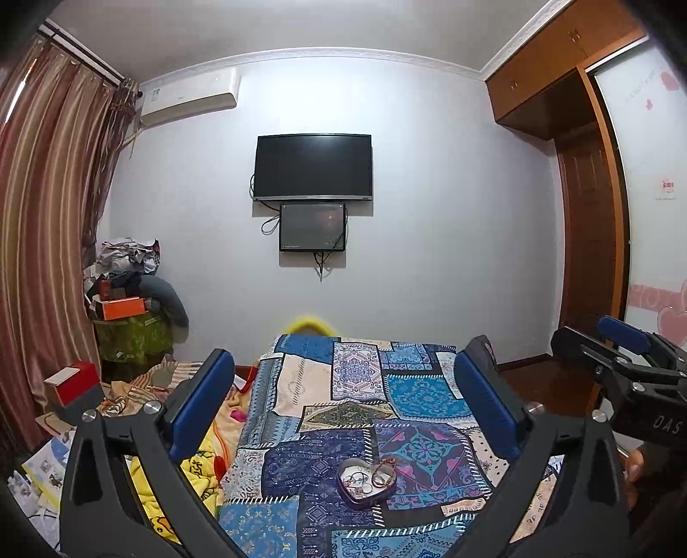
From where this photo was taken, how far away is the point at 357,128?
157 cm.
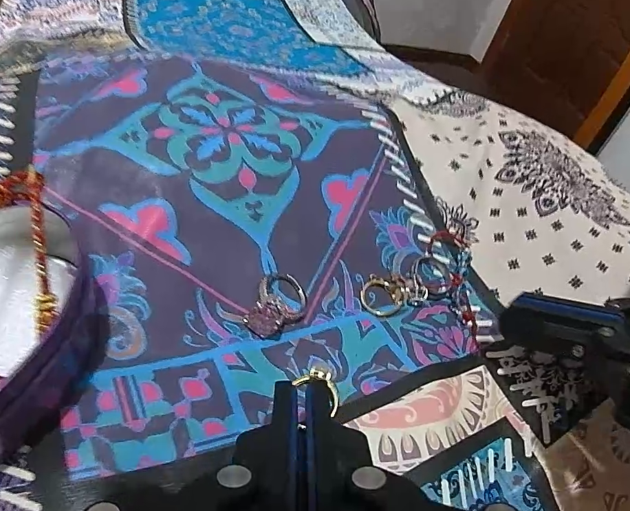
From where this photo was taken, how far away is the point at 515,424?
16 cm.
